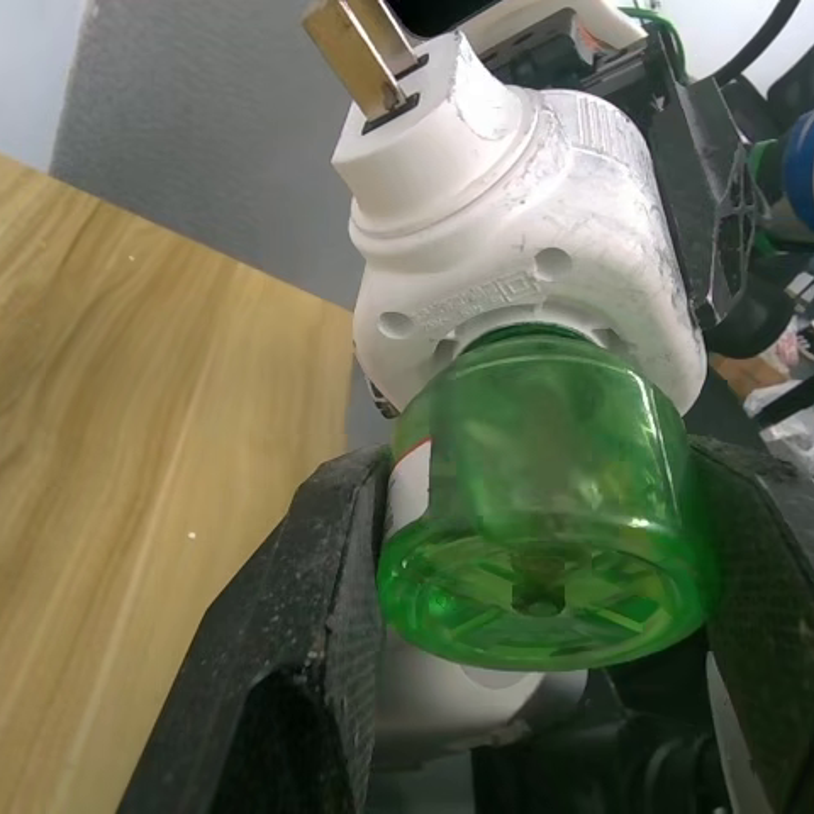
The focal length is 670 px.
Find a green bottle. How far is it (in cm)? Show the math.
Position in the image: (545, 546)
Edge pixels: (389, 497), (697, 497)
Size in pixels = 697 - 389 = 308 px
True size ~ 3.6 cm
Distance from the camera = focal length * true size / size in pixels = 670 * 3.6 / 308 = 7.8 cm
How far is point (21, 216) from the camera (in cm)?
44.9
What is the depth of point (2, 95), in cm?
48.9
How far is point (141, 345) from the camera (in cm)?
43.8
